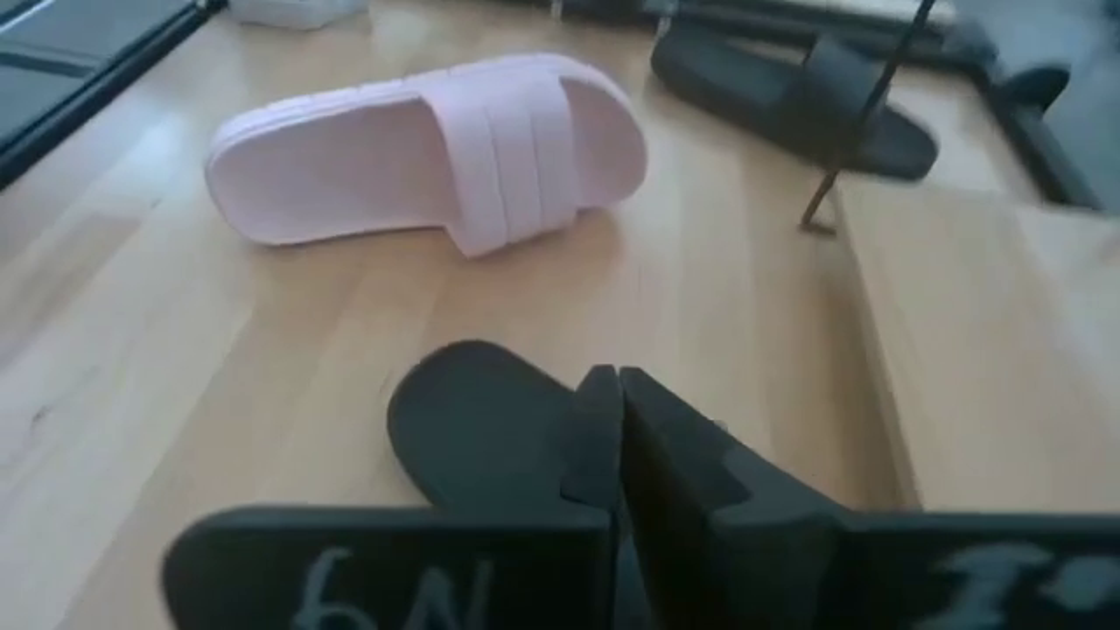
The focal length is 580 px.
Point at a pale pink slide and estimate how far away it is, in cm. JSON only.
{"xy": [476, 149], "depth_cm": 29.1}
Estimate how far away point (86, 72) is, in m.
0.43
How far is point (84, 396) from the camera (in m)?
0.27
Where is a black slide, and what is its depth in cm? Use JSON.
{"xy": [795, 102], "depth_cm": 42.7}
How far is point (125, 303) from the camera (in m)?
0.30
